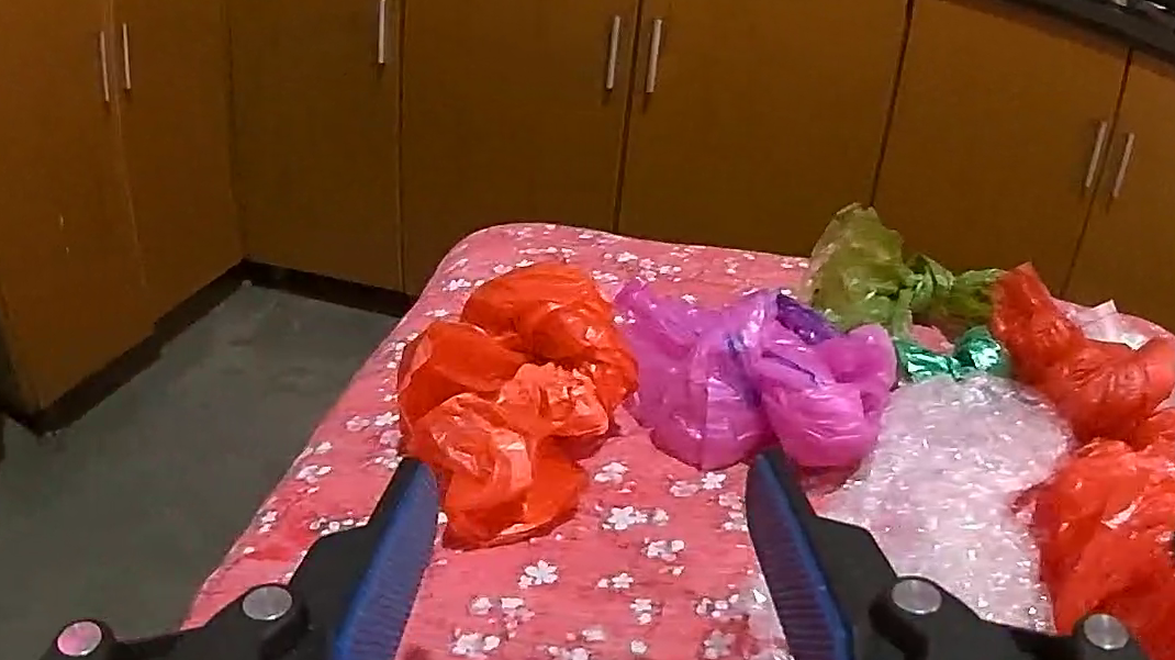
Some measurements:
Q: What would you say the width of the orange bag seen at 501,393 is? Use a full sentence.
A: To grasp the orange bag seen at 501,393, the gripper must open about 8.7 cm.
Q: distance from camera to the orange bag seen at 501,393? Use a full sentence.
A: The orange bag seen at 501,393 appears at a camera distance of 23.1 cm.
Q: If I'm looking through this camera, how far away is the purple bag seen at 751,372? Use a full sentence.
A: The depth at the purple bag seen at 751,372 is 25.2 cm.
